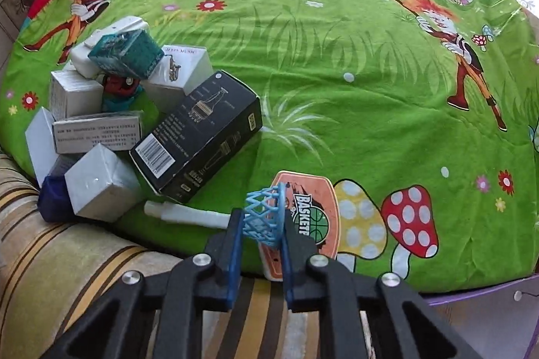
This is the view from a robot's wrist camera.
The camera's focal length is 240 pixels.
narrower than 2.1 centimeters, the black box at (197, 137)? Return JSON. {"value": false}
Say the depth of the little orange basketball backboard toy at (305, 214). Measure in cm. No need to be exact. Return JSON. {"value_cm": 13}
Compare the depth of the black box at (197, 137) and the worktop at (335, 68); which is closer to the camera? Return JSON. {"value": "black box"}
